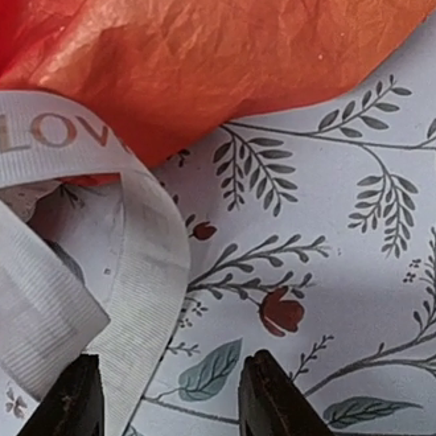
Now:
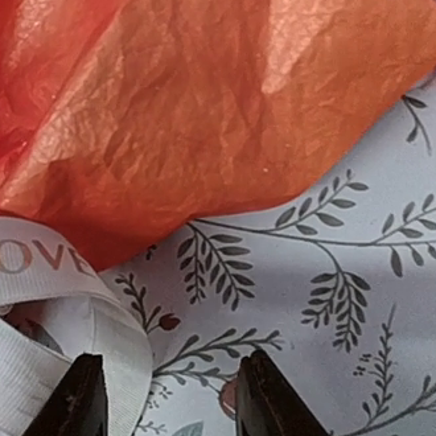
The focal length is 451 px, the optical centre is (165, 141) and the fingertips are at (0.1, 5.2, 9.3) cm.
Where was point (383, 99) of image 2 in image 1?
out of view
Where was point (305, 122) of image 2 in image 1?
[360, 11]
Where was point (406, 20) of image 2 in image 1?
out of view
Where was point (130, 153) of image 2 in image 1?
[188, 24]
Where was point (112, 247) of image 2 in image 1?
[153, 141]
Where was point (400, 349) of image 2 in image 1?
out of view
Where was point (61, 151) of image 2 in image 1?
[115, 18]
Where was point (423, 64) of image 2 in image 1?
out of view
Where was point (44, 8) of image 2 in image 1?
out of view
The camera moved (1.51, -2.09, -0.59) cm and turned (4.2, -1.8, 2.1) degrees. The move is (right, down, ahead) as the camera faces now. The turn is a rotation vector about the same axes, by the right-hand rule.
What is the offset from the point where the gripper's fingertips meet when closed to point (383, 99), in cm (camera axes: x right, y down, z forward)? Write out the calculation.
In image 1: out of view, so can't triangulate
Estimated depth: about 9.8 cm
Right of the camera: about 5.2 cm
Down from the camera: about -1.0 cm
Offset = (right, down, depth) - fingertips = (5.2, -1.0, 9.8) - (0.1, 5.2, 9.3) = (5.1, -6.2, 0.5) cm
Between the fingers? no
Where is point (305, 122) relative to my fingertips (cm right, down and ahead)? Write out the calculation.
In image 1: (360, 11)
Lens distortion: too large to triangulate
Estimated depth: about 10.4 cm
Right of the camera: about 3.4 cm
Down from the camera: about -0.5 cm
Offset = (right, down, depth) - fingertips = (3.4, -0.5, 10.4) - (0.1, 5.2, 9.3) = (3.3, -5.7, 1.1) cm
Between the fingers? no
